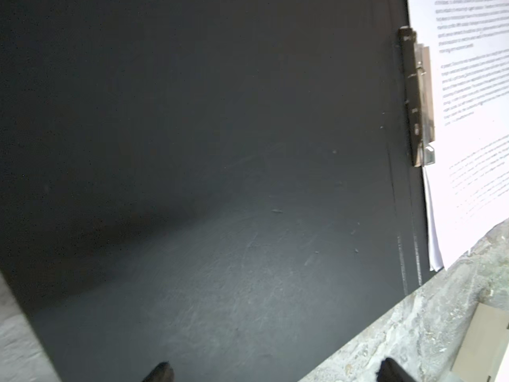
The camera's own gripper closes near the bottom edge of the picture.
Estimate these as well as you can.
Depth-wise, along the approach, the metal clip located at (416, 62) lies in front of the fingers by 16.8 cm.
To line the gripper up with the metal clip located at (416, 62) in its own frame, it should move 11.0 cm right and 9.9 cm up.
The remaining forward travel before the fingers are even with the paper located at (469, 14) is 22.8 cm.
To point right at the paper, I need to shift 17.8 cm right and 13.7 cm up.
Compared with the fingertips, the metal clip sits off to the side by 11.0 cm right.
